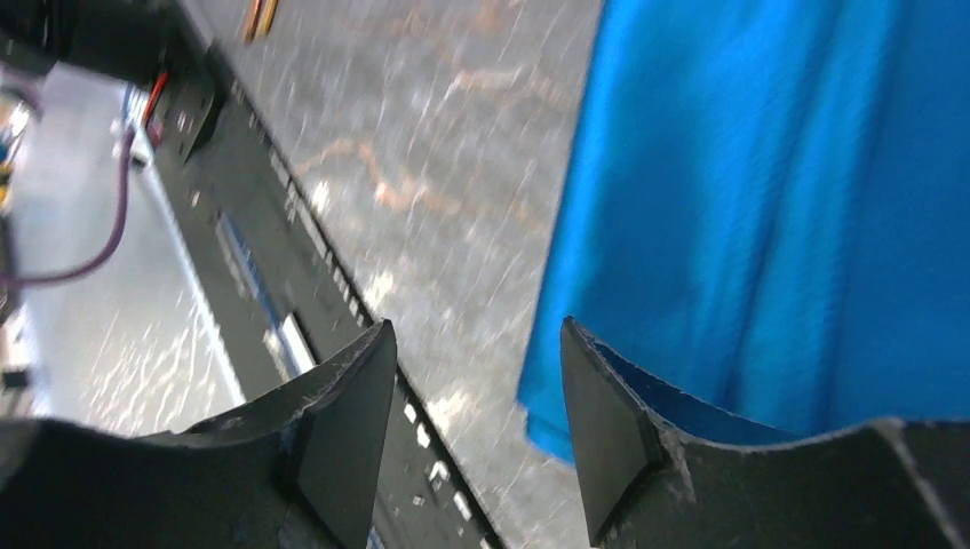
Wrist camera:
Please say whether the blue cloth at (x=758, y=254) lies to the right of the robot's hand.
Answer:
Yes
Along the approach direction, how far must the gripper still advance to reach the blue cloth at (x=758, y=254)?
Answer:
Roughly 1.4 centimeters
